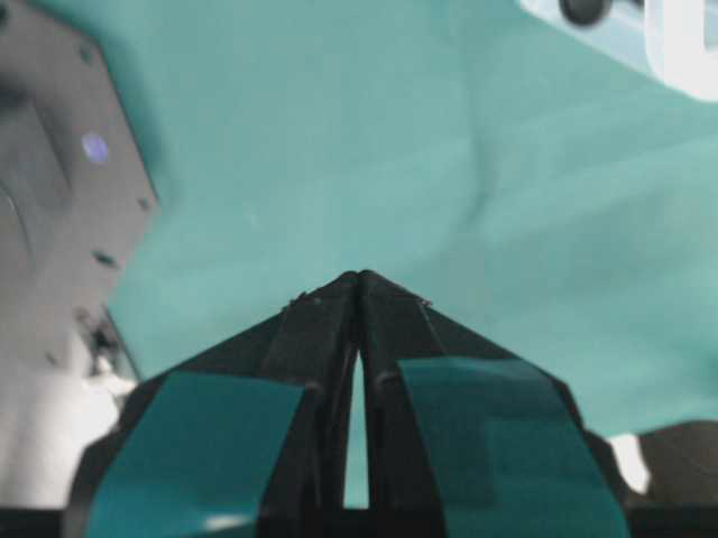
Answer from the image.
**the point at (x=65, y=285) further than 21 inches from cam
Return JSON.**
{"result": false}

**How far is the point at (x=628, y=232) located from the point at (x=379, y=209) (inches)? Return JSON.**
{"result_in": 6.6}

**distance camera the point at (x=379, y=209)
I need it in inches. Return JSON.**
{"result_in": 16.8}

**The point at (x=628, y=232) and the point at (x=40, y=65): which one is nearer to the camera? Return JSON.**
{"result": "point at (x=40, y=65)"}

